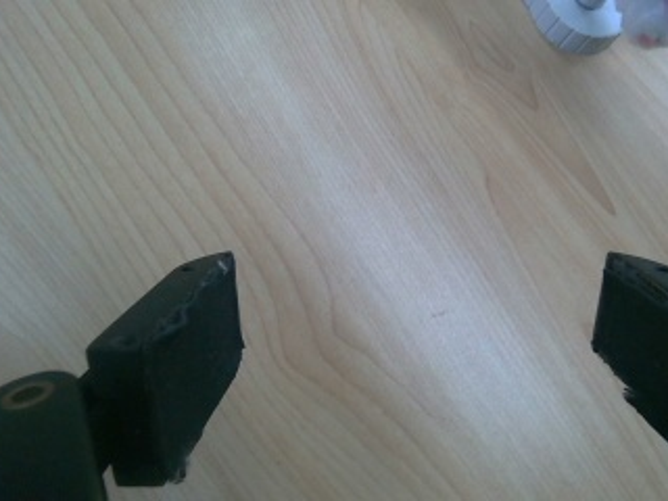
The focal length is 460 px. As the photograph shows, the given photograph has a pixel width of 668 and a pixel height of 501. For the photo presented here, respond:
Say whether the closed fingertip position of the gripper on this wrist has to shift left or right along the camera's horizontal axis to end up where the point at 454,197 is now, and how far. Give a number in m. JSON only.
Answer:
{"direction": "right", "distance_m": 0.042}

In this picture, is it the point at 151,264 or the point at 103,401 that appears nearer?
the point at 103,401

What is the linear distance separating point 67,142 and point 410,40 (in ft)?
0.579

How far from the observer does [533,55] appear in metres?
0.246

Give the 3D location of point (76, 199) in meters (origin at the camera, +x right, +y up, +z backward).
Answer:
(-0.116, 0.023, -0.216)

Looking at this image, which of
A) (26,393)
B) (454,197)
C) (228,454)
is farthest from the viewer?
(454,197)

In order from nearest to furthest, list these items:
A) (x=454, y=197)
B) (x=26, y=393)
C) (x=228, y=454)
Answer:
(x=26, y=393) < (x=228, y=454) < (x=454, y=197)

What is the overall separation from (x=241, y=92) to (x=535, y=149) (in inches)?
6.16

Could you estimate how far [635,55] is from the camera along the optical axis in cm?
25.1

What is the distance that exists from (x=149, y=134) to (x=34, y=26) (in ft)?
0.247

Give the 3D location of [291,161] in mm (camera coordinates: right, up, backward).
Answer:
(-20, 44, -226)

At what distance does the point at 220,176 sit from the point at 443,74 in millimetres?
129

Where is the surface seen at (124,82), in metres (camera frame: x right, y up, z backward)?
(-0.100, 0.081, -0.227)

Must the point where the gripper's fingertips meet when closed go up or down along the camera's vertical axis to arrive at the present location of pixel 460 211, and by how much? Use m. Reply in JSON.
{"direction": "up", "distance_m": 0.026}

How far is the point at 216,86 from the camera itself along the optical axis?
0.754ft

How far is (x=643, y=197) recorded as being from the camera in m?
0.236

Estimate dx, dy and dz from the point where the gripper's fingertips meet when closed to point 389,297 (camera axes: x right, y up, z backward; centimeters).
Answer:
(0.7, -1.6, -10.7)

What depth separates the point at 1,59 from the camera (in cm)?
22.5

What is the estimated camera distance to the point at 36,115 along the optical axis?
0.726ft

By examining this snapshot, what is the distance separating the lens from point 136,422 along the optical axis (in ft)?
0.223

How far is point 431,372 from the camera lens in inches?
8.38

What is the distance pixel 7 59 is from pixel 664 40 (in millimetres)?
294

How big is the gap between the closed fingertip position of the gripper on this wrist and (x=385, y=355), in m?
0.111

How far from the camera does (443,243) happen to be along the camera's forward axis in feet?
0.734

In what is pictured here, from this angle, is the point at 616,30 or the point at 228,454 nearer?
the point at 228,454

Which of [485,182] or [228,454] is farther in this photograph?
[485,182]

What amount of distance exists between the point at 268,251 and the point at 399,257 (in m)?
0.063
